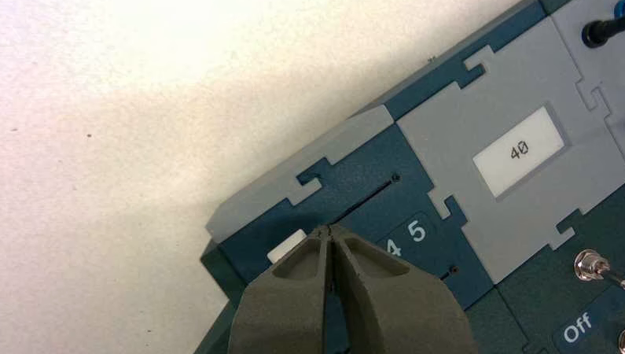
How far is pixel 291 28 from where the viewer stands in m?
0.239

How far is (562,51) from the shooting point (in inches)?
6.93

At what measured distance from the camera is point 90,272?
22.3 centimetres

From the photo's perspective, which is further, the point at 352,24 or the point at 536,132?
the point at 352,24

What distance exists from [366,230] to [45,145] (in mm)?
210

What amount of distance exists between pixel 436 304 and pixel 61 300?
9.76 inches

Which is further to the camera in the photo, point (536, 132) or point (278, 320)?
point (536, 132)

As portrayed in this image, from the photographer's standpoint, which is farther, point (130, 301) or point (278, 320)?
point (130, 301)

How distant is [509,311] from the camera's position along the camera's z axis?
0.177m

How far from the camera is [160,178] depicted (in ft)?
0.748

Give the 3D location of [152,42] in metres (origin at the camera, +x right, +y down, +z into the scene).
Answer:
(-0.106, -0.089, 0.224)

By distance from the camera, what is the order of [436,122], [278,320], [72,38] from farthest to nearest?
[72,38] → [436,122] → [278,320]

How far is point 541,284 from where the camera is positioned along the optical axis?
7.07 inches

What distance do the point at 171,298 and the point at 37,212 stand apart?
4.05 inches

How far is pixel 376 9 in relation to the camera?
25.0cm

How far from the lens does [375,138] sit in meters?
0.161

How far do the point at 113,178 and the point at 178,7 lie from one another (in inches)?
4.82

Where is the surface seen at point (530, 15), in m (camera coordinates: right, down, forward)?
(0.110, -0.082, 0.173)

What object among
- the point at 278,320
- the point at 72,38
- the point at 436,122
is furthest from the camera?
the point at 72,38

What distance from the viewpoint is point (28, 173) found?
0.702 ft

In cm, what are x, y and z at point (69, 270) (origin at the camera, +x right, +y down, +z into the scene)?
(-16.1, 6.2, 22.0)

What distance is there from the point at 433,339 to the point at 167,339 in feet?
0.724

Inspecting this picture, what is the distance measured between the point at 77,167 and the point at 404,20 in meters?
0.250
